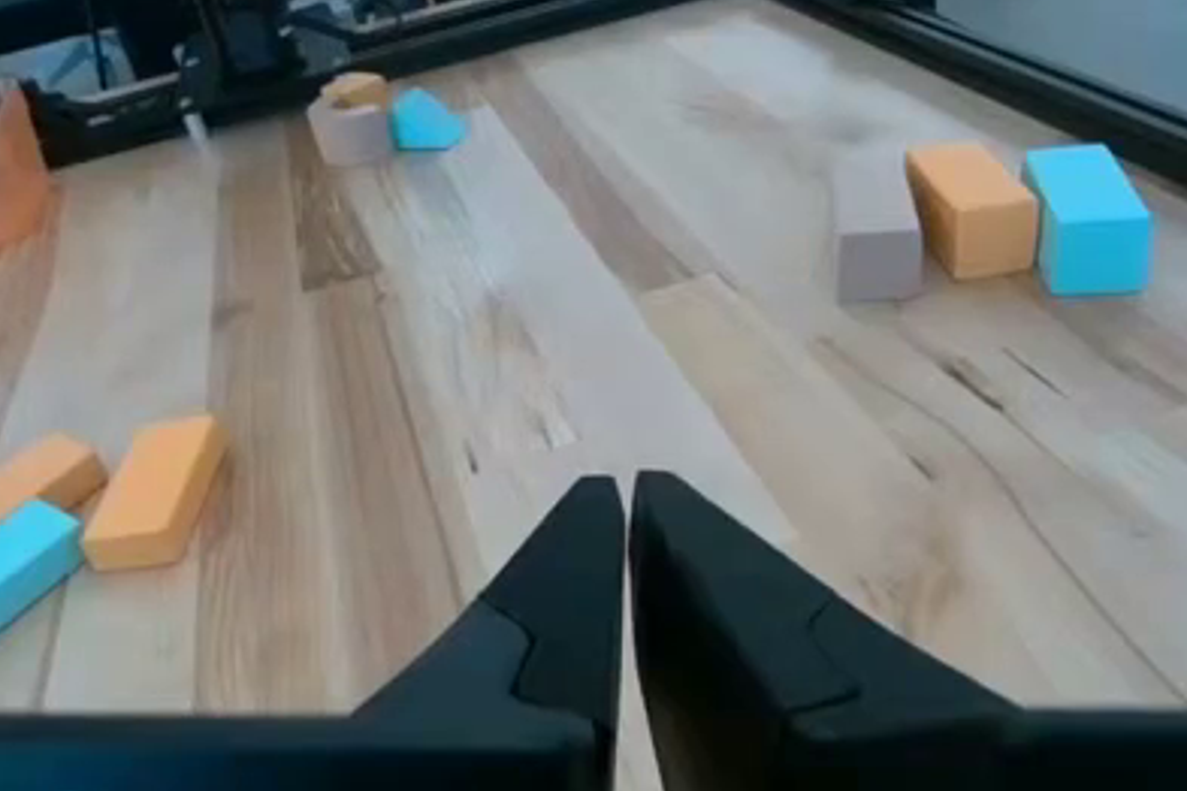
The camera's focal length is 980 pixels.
### right or left: where does the orange block at 52,475 have to go to get to the tan block at 974,197?
right

### Is the tan block at 974,197 too wide for the fingers, given they open to 20 millimetres? Reply YES or NO.
YES

### Should the orange block at 52,475 go down or up in the frame in order to reach the tan block at 974,197?
up

